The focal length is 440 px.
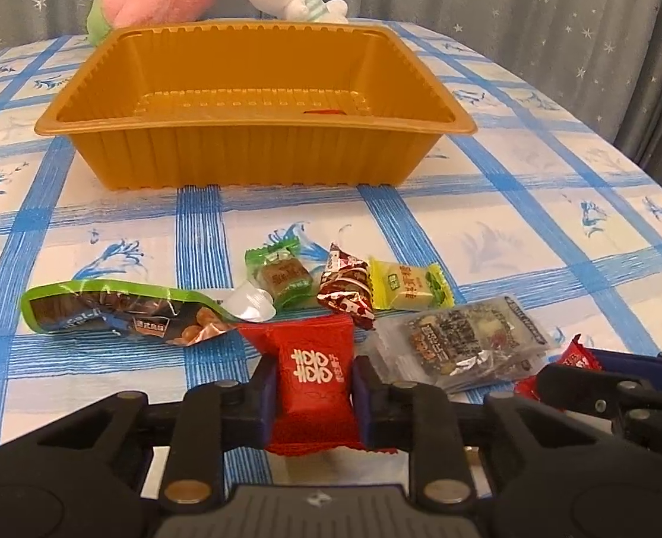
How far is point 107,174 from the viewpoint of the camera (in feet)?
0.837

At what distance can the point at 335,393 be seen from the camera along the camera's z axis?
0.136m

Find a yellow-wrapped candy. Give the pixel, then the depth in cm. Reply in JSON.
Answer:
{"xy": [407, 285], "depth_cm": 21.8}

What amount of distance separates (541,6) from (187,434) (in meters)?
1.181

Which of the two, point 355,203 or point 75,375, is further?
point 355,203

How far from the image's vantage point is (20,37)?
22.21 inches

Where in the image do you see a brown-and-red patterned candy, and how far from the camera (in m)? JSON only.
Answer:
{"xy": [346, 285], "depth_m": 0.205}

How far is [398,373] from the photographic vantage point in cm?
17.8

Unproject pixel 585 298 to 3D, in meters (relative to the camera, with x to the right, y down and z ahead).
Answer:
(0.158, 0.019, 0.243)

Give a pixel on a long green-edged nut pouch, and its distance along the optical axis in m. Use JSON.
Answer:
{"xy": [122, 312], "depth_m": 0.170}

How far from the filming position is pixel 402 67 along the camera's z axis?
33.7cm

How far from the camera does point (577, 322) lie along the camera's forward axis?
0.228 m

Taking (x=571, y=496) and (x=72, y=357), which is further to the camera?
(x=72, y=357)

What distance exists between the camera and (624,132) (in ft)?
3.654

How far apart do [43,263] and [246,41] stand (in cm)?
27.1

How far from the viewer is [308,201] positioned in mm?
282

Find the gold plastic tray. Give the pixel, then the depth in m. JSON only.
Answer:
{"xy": [253, 161], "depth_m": 0.267}

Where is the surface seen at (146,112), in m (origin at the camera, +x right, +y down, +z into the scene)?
(-0.161, -0.137, 0.348)

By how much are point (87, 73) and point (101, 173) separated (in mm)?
85

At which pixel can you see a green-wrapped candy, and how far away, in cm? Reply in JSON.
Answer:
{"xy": [284, 274], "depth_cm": 21.3}

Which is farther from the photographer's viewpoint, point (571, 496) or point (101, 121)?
point (101, 121)

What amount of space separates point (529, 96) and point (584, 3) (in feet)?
2.256

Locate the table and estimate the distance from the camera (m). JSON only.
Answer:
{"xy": [597, 238], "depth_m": 0.292}
